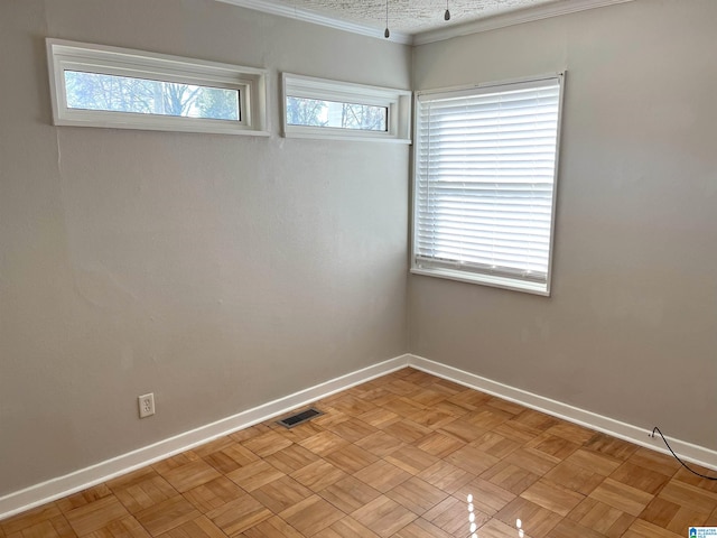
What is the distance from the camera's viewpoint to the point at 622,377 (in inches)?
111

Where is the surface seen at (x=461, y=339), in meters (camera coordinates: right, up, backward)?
(0.70, -0.48, -3.58)

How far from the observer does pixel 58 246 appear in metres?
2.26

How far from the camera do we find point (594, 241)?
112 inches

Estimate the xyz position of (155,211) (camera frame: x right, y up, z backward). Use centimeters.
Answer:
(-98, 28, -251)

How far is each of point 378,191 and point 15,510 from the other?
2579 millimetres

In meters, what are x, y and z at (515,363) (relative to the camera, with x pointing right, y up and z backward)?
(0.99, -0.60, -3.30)

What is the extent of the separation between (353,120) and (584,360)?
203 cm

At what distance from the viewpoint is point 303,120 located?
3.10 meters

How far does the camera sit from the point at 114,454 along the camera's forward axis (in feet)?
8.31

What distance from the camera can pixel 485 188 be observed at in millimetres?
3305

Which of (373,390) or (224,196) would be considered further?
(373,390)

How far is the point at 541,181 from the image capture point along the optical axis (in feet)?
9.93

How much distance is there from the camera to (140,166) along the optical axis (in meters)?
2.45

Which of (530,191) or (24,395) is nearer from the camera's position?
(24,395)

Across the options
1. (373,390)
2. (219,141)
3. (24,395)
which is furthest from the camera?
(373,390)

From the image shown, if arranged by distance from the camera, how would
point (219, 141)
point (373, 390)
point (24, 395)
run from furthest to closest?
1. point (373, 390)
2. point (219, 141)
3. point (24, 395)

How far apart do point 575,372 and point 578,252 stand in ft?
2.30

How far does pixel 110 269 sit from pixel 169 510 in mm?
1106

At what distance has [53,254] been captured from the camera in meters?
2.25

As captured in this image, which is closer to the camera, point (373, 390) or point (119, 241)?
point (119, 241)

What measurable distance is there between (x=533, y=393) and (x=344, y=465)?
1327 millimetres

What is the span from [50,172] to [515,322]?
2.62 m
